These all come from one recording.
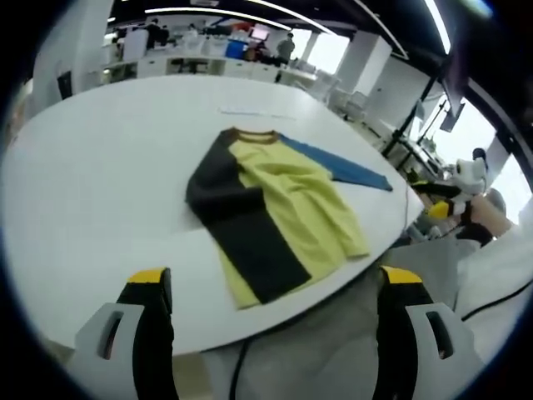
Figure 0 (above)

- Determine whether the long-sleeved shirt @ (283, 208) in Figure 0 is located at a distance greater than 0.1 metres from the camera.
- yes
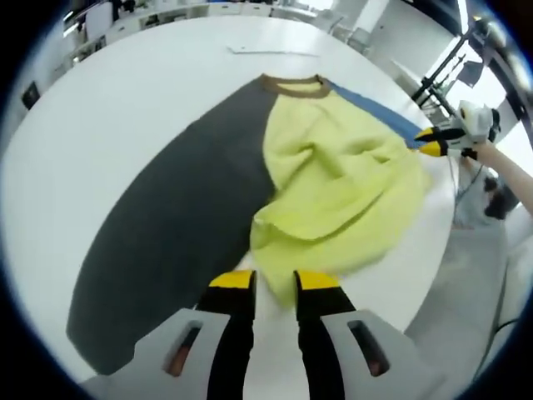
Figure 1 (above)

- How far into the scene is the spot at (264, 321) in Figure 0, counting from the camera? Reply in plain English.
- The camera is separated from the spot at (264, 321) in Figure 0 by 0.181 metres.
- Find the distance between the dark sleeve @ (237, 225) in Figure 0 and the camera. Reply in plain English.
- The dark sleeve @ (237, 225) in Figure 0 is at a depth of 0.263 metres.
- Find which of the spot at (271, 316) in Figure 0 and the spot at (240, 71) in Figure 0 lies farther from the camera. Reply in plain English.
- Looking at the spot at (271, 316) in Figure 0 and the spot at (240, 71) in Figure 0, the one further back is the spot at (240, 71) in Figure 0.
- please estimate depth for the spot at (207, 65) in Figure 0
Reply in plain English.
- The z-distance from the camera to the spot at (207, 65) in Figure 0 is 2.686 metres.
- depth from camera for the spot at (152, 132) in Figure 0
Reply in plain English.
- The distance between the lens and the spot at (152, 132) in Figure 0 is 0.347 metres.
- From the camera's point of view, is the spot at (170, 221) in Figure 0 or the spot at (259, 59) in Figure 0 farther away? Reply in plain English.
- Of the spot at (259, 59) in Figure 0 and the spot at (170, 221) in Figure 0, the camera is farther from the spot at (259, 59) in Figure 0.
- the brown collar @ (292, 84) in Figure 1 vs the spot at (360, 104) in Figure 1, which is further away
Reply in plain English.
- Of the brown collar @ (292, 84) in Figure 1 and the spot at (360, 104) in Figure 1, the camera is farther from the spot at (360, 104) in Figure 1.
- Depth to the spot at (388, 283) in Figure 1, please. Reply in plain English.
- Measured from the camera, the spot at (388, 283) in Figure 1 is 0.156 metres away.
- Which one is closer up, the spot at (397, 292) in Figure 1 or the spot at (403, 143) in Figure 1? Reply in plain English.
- Measured from the camera, the closer of the spot at (397, 292) in Figure 1 and the spot at (403, 143) in Figure 1 is the spot at (397, 292) in Figure 1.
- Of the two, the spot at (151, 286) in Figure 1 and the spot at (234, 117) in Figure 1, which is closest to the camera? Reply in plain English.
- The spot at (151, 286) in Figure 1 and the spot at (234, 117) in Figure 1 differ in depth, and the closer of them is the spot at (151, 286) in Figure 1.
